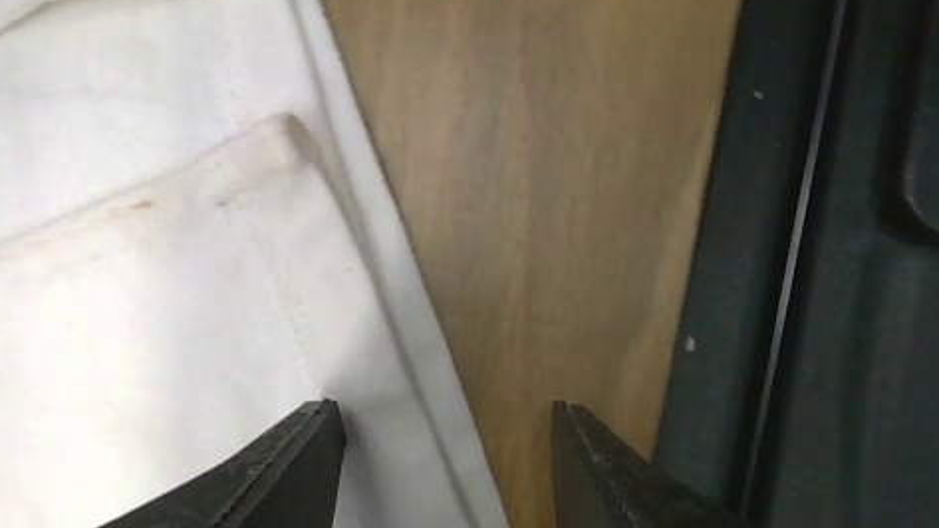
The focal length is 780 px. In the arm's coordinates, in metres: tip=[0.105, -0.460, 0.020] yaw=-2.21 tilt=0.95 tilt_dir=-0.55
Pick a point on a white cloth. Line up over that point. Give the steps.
White cloth: at (108, 74)
Going straight down, the gripper lands at: (448, 415)
Offset right in the picture ≈ -0.070 m
Offset up in the picture ≈ 0.071 m
Picture right, in the arm's axes = (cos(yaw), sin(yaw)) = (cos(-2.21), sin(-2.21)) = (-0.597, -0.803)
Picture up, in the arm's axes = (-sin(yaw), cos(yaw)) = (0.803, -0.597)
Move = offset right · picture right + offset up · picture up = -0.070 · (-0.597, -0.803) + 0.071 · (0.803, -0.597) = (0.099, 0.014) m
Goal = tip + move = (0.105, -0.460) + (0.099, 0.014) = (0.204, -0.446) m
Length of the move = √(0.099² + 0.014²) = 0.100 m
Lined up to begin with (within 0.02 m)? 0.100 ≥ 0.02, so no
